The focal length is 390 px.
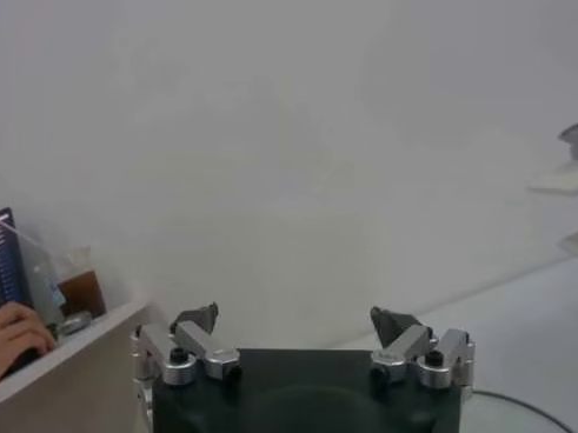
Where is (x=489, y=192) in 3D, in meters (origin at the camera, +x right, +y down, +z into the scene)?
(0.324, -0.039, 0.632)

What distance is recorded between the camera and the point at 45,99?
0.71m

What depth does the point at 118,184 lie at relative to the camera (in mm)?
709

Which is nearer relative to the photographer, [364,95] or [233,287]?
[364,95]

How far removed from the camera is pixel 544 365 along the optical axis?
41.6 centimetres

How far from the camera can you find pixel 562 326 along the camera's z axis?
0.47 metres

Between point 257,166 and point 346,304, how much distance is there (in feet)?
0.94

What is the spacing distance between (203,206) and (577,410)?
1.872ft

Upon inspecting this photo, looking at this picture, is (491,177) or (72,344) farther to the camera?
(491,177)

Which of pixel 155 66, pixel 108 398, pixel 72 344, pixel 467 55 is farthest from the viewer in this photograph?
pixel 108 398

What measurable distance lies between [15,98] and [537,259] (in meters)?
0.97

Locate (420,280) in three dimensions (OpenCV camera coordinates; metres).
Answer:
(0.224, 0.109, 0.662)

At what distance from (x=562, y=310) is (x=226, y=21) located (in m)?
0.66

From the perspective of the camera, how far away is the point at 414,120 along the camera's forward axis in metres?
0.63

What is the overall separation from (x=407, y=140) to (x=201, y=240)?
0.40 metres

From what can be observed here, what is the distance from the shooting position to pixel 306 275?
26.95 inches

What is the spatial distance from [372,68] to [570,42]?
296mm

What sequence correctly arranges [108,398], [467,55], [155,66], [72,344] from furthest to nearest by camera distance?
1. [108,398]
2. [155,66]
3. [467,55]
4. [72,344]

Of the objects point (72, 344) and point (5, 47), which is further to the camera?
point (5, 47)

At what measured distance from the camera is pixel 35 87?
2.323ft

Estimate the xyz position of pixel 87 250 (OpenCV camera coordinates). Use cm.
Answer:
(-38.5, 6.4, 72.7)

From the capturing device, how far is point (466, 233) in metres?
0.64

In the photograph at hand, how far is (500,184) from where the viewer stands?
2.061 feet
